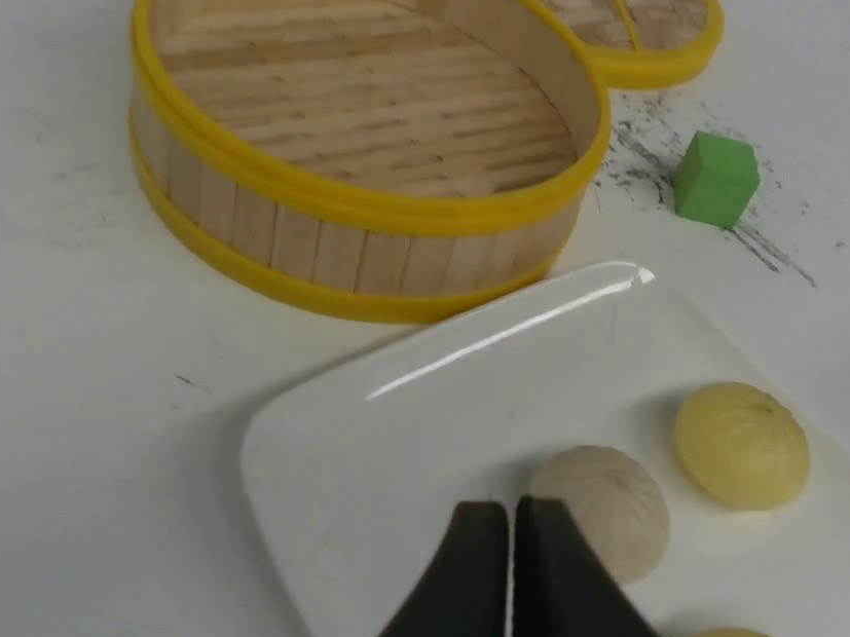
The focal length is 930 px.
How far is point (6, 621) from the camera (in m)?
0.287
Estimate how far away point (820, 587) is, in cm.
36.6
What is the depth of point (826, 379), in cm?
45.5
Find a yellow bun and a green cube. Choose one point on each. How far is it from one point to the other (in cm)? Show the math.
Yellow bun: pixel (741, 442), depth ~ 35.6 cm
Green cube: pixel (718, 180), depth ~ 49.4 cm
Gap in the image plane ~ 12.5 cm
Depth gap = 49.4 - 35.6 = 13.8 cm
Total distance = sqrt(gap in the image plane**2 + depth gap**2) = sqrt(12.5**2 + 13.8**2) = 18.6 cm
